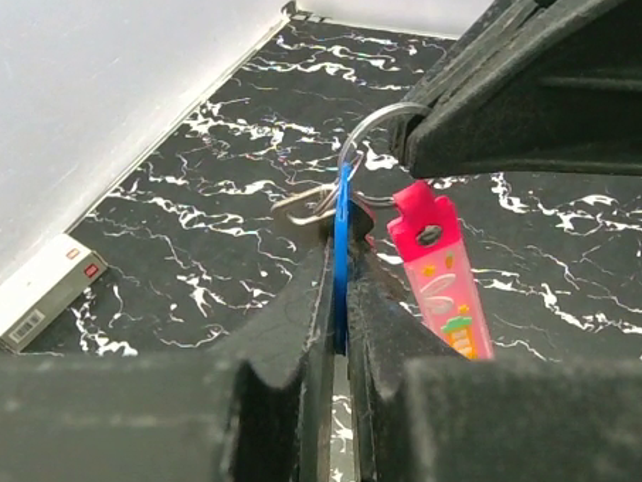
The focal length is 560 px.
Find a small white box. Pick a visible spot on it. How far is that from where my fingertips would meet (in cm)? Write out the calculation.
Where the fingertips would meet: pixel (341, 263), depth ≈ 14.9 cm
Small white box: pixel (57, 274), depth ≈ 53.9 cm
Ahead = object depth - fingertip depth = 53.9 - 14.9 = 39.0 cm
Right of the fingertips ≈ -28.2 cm
Down from the fingertips ≈ 6.1 cm
Distance = √(ahead² + right² + down²) = √(39.0² + (-28.2)² + 6.1²) = 48.5 cm
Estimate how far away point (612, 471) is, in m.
0.030
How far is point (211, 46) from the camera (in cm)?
78.6
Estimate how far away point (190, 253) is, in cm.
56.5
